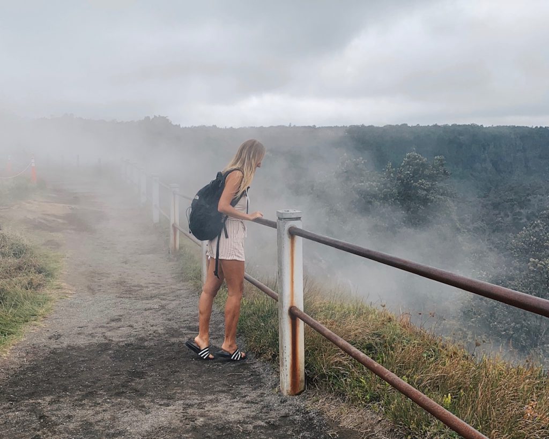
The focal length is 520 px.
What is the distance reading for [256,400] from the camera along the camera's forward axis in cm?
347

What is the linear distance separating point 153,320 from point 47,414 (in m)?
2.19

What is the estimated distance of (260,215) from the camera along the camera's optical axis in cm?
385

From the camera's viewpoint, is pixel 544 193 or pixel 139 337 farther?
pixel 544 193

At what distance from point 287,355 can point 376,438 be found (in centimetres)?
81

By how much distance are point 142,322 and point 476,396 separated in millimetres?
3479

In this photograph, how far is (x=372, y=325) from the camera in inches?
169

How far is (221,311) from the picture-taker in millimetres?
5645

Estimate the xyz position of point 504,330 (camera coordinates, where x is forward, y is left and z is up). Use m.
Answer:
(19.31, -8.51, -4.13)

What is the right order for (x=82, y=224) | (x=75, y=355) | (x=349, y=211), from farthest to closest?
(x=349, y=211), (x=82, y=224), (x=75, y=355)

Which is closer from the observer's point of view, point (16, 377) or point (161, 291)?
point (16, 377)

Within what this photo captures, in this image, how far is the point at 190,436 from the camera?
2.97 metres

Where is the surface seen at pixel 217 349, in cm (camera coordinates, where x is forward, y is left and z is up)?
(451, 49, -112)

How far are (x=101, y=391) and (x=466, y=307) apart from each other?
20.1 meters

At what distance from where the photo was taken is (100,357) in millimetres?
4355

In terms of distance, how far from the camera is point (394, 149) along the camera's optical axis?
244 ft

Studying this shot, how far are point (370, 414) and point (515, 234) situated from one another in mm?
42448

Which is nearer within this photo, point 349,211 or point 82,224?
point 82,224

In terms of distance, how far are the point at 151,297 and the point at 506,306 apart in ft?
57.8

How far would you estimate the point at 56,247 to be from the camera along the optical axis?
29.8ft

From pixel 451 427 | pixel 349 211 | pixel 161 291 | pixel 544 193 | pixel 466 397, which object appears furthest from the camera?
pixel 544 193

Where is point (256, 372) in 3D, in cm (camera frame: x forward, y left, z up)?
(394, 14, -116)

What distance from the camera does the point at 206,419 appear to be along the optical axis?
318 cm
